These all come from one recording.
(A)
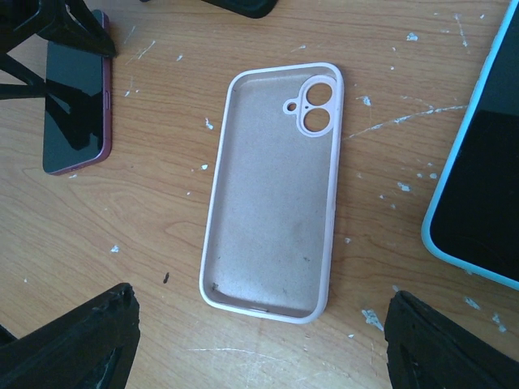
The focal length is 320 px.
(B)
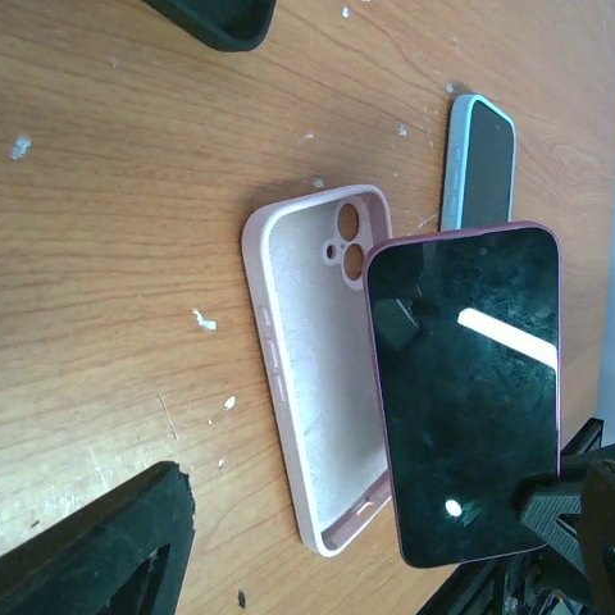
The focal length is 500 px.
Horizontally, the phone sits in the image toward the right.
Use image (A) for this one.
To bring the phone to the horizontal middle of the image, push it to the right.
